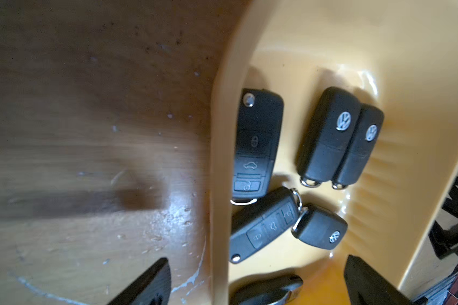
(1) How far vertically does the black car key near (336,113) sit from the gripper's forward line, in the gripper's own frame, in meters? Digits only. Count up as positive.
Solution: +0.060
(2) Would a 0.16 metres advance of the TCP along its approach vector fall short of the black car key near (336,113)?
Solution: no
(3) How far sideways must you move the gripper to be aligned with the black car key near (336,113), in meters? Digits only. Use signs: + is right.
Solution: +0.056
